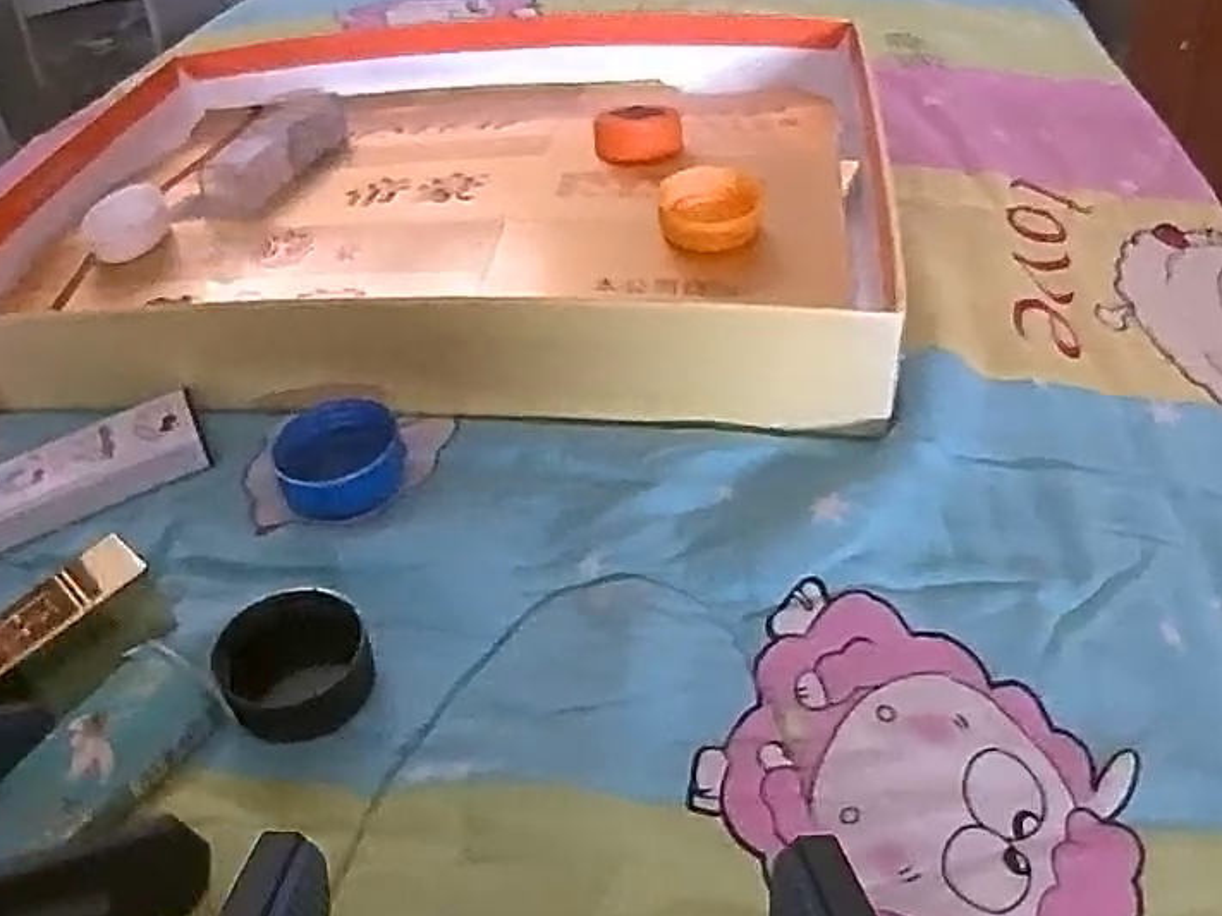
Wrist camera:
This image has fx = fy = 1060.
- After a quarter turn counterclockwise, is the white cap seen at (124, 224) above or below the blue cap seen at (334, 456)?
- below
- In the camera image, is it false that the blue cap seen at (334, 456) isn't on the white cap seen at (124, 224)'s left?
- no
- If a waterline drawn on the image rose steadily from its bottom edge, which of the blue cap seen at (334, 456) or the white cap seen at (124, 224) would it reach last?
- the white cap
- Trimming the image upward from its lower edge, which of the blue cap seen at (334, 456) or the white cap seen at (124, 224) is the first to be trimmed off?
- the blue cap
